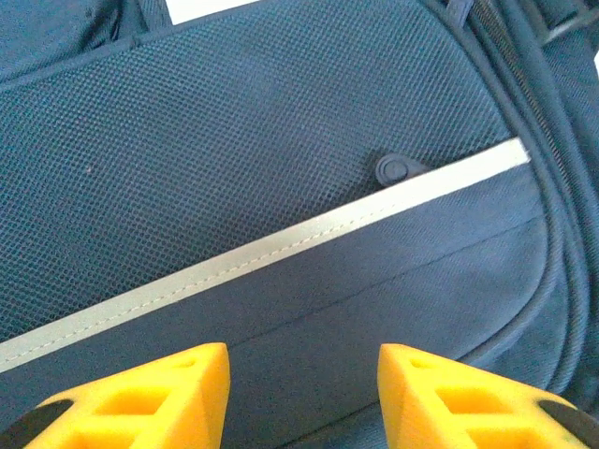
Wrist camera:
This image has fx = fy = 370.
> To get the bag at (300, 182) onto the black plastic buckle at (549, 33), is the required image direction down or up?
up
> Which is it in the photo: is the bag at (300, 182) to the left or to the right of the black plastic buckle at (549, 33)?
left
